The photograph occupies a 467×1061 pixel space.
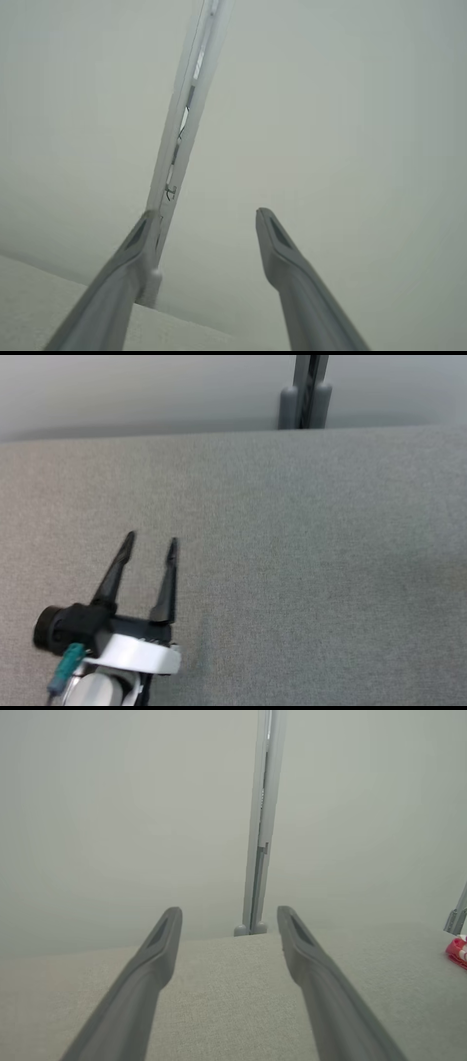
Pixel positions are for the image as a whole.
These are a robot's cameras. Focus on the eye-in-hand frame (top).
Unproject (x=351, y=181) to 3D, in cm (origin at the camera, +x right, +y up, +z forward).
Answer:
(26.8, -1.5, 58.3)

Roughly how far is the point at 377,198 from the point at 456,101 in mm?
251

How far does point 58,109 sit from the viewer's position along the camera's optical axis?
553 millimetres

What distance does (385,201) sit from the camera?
58.8cm

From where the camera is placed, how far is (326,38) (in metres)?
0.54

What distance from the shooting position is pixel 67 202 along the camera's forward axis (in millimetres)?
588

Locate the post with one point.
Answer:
(185, 112)

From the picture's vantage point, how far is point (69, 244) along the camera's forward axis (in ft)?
1.99

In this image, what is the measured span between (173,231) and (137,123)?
11.50 inches

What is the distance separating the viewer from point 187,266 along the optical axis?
634 millimetres

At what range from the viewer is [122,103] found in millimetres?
560

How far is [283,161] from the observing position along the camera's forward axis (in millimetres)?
582

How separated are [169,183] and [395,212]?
54.5cm

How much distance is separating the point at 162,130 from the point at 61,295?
39.9cm

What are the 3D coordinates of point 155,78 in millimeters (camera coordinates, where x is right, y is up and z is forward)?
(-181, 224, 554)
